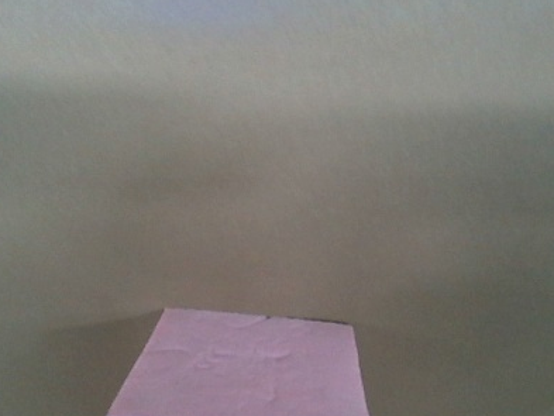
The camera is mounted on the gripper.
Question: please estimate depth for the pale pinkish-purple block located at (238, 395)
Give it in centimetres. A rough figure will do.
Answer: ~12 centimetres

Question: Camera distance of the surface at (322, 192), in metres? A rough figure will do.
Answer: ~0.16 metres

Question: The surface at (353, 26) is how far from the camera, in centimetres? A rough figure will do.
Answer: ~14 centimetres

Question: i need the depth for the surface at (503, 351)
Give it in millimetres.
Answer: ~176 millimetres

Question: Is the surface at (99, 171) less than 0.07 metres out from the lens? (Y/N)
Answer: N

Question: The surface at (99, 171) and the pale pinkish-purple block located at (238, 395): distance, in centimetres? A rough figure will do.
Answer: ~7 centimetres

